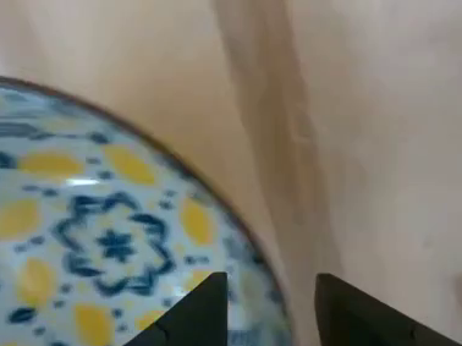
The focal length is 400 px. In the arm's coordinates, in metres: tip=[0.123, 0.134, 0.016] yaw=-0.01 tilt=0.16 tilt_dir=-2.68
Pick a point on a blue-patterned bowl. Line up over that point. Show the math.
Blue-patterned bowl: pixel (34, 230)
Going straight down, the gripper lands at: (278, 238)
Gap right in the picture ≈ -0.083 m
Gap up in the picture ≈ 0.002 m
Picture right, in the arm's axes = (cos(yaw), sin(yaw)) = (cos(-0.01), sin(-0.01)) = (1.000, -0.010)
Picture up, in the arm's axes = (-sin(yaw), cos(yaw)) = (0.010, 1.000)
Move = gap right * picture right + gap up * picture up = -0.083 * (1.000, -0.010) + 0.002 * (0.010, 1.000) = (-0.083, 0.003) m
Target = tip + move = (0.123, 0.134) + (-0.083, 0.003) = (0.040, 0.137) m
Length of the move = sqrt((-0.083)^2 + 0.003^2) = 0.083 m
Lined up to begin with (within 0.02 m)? 0.083 >= 0.02, so no
